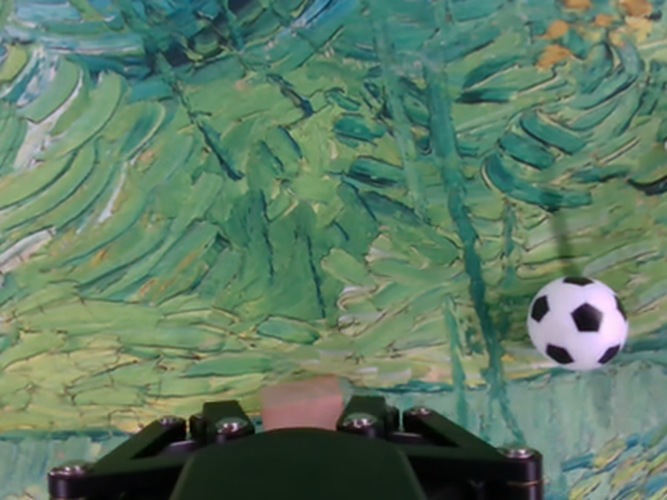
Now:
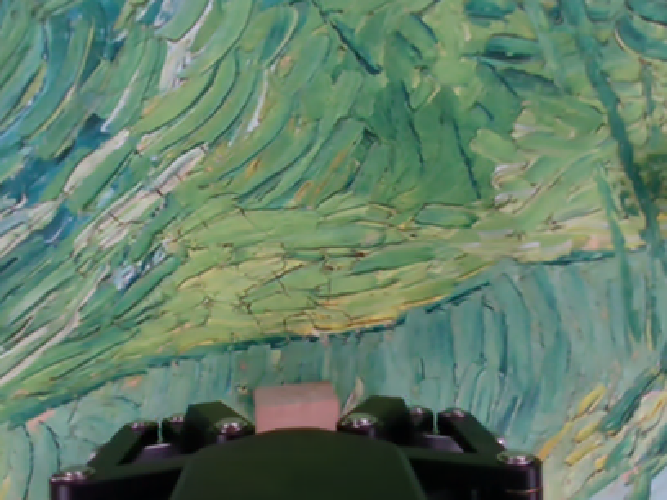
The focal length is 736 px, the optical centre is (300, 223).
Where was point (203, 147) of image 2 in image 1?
[50, 231]
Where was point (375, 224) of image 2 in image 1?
[215, 329]
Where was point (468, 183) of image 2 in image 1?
[314, 300]
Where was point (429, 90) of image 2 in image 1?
[287, 203]
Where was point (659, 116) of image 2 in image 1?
[516, 258]
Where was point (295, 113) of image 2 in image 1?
[149, 209]
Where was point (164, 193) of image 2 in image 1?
[3, 272]
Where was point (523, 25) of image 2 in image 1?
[391, 151]
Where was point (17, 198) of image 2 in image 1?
out of view
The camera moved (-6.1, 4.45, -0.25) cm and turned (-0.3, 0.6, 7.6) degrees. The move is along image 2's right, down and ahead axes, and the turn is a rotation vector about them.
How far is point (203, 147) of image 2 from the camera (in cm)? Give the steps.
In image 1: (50, 231)
Lens distortion: small
With the camera's turn undone = (50, 231) rotated by (0.3, -0.6, -7.6) degrees = (44, 261)
Parallax in x = 44 - 203 = -159 px
Pixels from centre = 44 - 300 = -256 px
Depth = (focal length × move right - pixels from centre × move ahead) / parallax = (736 × (-6.1) - (-256) × (-0.25)) / (-159) = (-4489.6 - 64) / (-159) = -4553.6 / (-159) = 28.6 cm
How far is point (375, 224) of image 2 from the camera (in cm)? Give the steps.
In image 1: (215, 329)
Lens distortion: small
With the camera's turn undone = (215, 329) rotated by (0.3, -0.6, -7.6) degrees = (222, 336)
Parallax in x = 222 - 375 = -153 px
Pixels from centre = 222 - 300 = -78 px
Depth = (focal length × move right - pixels from centre × move ahead) / parallax = (736 × (-6.1) - (-78) × (-0.25)) / (-153) = (-4489.6 - 19.5) / (-153) = -4509.1 / (-153) = 29.5 cm
